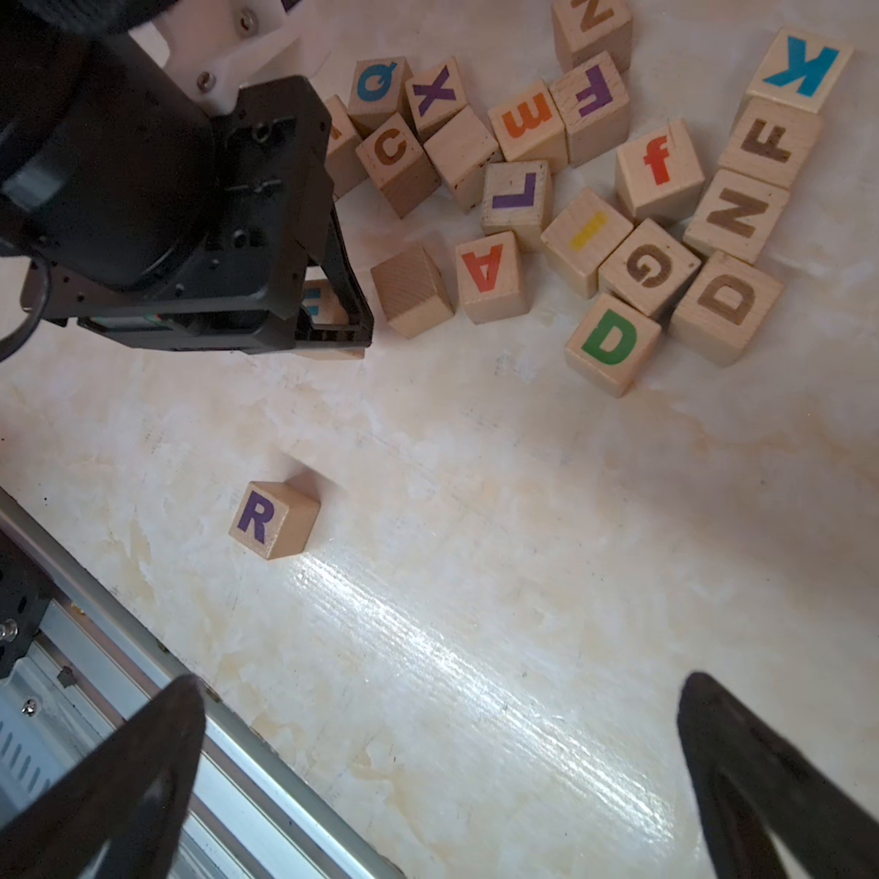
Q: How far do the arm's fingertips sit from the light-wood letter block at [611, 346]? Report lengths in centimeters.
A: Distance is 16.2 cm.
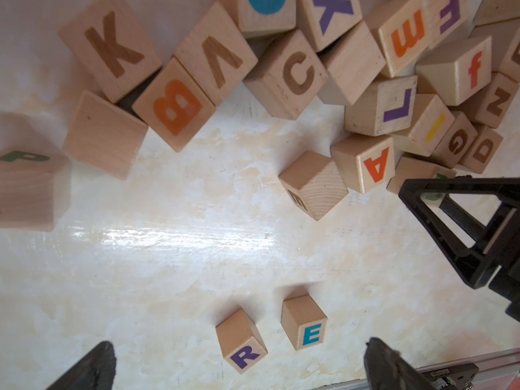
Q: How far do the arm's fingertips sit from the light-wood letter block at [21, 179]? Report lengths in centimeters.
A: Distance is 11.8 cm.
